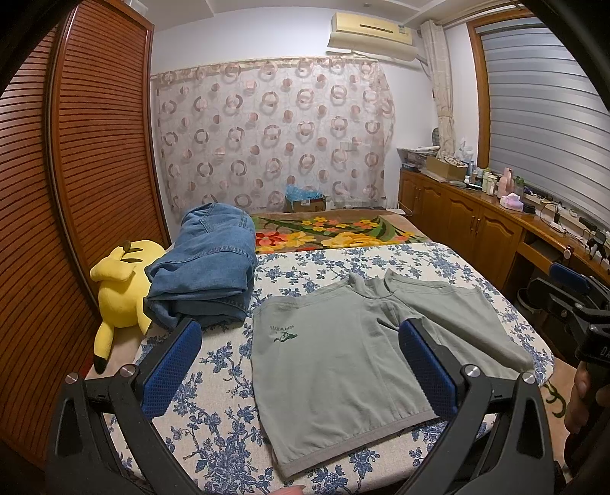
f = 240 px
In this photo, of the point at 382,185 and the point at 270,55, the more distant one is the point at 382,185.
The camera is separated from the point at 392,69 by 166 cm.
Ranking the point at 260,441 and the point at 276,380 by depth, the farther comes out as the point at 276,380.
